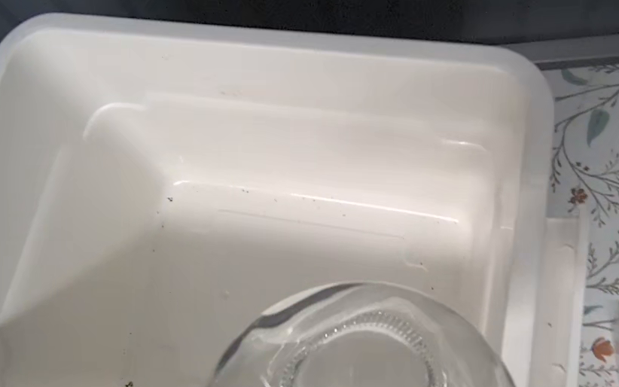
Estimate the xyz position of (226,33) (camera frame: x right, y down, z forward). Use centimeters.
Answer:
(-4.5, -8.2, 30.0)

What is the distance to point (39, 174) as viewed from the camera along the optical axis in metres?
0.36

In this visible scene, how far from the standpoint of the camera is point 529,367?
0.20 meters

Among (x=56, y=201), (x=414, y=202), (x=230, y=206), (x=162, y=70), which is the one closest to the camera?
(x=162, y=70)

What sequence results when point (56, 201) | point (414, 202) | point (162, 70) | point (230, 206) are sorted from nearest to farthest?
point (162, 70) → point (56, 201) → point (414, 202) → point (230, 206)

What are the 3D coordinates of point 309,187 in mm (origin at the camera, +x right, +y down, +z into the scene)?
(1, -3, 426)

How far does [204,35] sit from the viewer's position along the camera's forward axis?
303mm

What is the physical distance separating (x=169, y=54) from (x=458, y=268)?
248mm

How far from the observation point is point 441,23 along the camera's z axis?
1.507 feet

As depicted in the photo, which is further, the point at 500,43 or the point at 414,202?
the point at 500,43

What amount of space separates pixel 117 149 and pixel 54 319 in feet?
0.41

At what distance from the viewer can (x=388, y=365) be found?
101 mm

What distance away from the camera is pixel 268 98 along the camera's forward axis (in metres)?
0.33

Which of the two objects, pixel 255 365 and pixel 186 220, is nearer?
pixel 255 365

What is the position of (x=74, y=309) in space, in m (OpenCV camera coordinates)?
(-0.168, 0.080, 0.381)

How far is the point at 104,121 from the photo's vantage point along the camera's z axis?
0.39 metres

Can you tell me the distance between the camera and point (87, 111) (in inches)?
15.10

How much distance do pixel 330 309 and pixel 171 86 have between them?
0.27 meters

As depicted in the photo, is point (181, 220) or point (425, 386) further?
point (181, 220)

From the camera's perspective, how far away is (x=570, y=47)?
1.464 feet

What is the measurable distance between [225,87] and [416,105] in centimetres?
12.1

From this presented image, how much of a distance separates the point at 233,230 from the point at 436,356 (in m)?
0.35
